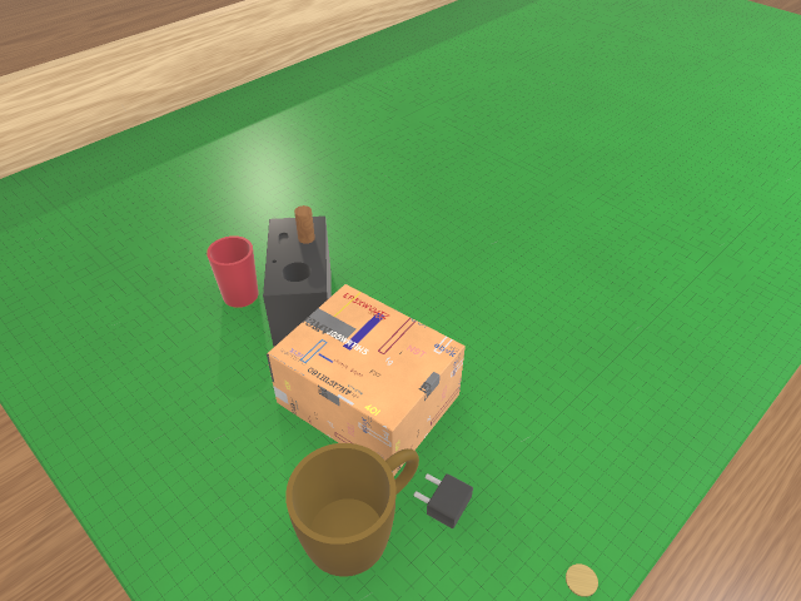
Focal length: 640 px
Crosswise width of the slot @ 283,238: 0.010 meters
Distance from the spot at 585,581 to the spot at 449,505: 0.116 meters
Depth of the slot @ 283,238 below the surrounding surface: 0.003 meters
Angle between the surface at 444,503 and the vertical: 89°
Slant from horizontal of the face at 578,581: 0°
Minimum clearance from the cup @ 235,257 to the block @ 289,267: 0.017 meters
